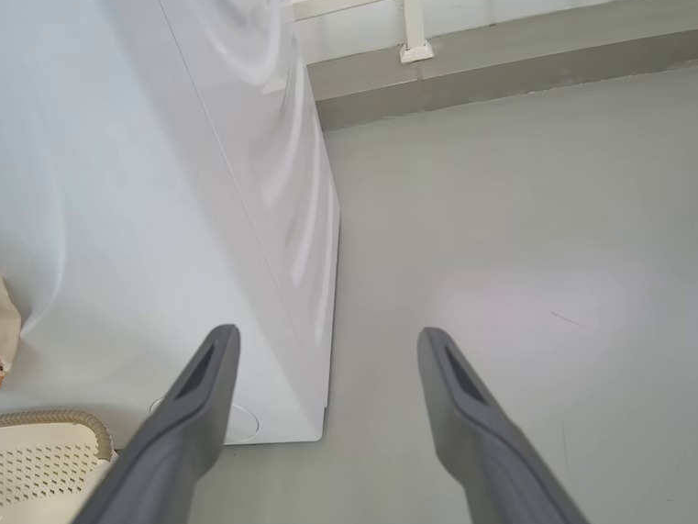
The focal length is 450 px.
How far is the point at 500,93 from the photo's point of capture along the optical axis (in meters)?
0.904

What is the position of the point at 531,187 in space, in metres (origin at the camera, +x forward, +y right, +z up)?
(0.687, 0.271, 0.111)

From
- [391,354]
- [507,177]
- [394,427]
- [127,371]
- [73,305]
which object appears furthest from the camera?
[507,177]

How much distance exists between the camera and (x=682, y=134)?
27.83 inches

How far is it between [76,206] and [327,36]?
0.849 m

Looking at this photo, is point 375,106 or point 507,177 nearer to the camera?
point 507,177

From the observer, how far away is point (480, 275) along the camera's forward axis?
0.578 meters

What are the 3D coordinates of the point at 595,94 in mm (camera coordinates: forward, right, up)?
(856, 457, 312)

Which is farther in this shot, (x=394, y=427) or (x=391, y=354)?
(x=391, y=354)

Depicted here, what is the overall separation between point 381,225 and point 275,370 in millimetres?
383

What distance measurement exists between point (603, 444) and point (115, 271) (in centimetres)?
42.0

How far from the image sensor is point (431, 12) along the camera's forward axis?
3.218 feet

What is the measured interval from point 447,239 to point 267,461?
376 millimetres

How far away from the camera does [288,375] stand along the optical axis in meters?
0.361

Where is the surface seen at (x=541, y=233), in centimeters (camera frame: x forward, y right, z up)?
(61.1, 25.4, 3.8)

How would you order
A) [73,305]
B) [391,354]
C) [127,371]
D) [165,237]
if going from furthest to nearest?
1. [391,354]
2. [127,371]
3. [73,305]
4. [165,237]

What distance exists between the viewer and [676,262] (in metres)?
0.529

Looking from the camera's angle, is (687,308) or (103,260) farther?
(687,308)

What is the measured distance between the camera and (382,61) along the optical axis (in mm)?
966

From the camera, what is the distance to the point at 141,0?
0.203 meters

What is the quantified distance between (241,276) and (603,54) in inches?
34.86

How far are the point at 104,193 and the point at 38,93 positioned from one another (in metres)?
0.059

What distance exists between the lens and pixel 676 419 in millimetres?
402
